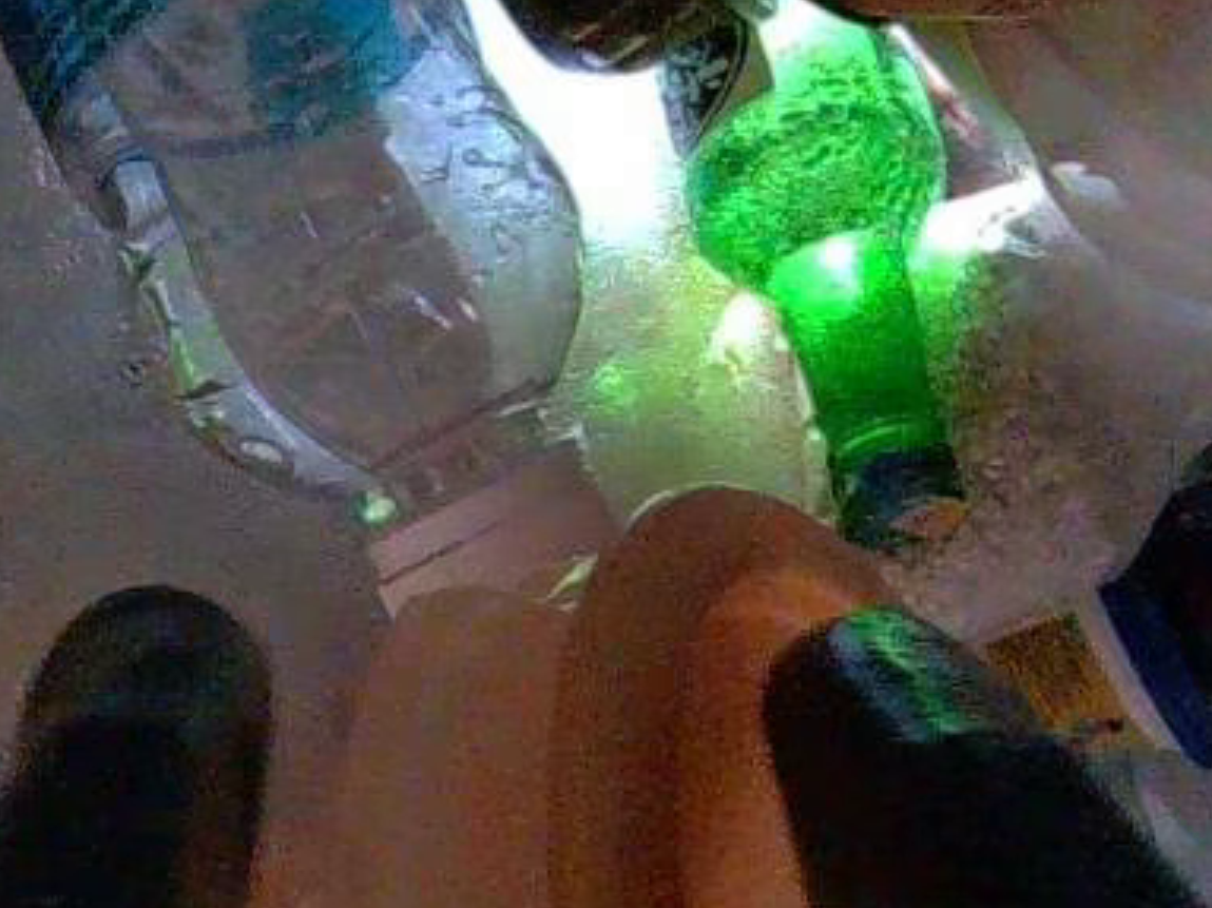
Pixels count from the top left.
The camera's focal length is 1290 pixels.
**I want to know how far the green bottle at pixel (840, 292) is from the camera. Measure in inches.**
Estimated at 12.2 inches.

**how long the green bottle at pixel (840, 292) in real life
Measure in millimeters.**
close to 78 millimeters

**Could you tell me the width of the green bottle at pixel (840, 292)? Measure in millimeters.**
I'd put it at 27 millimeters.

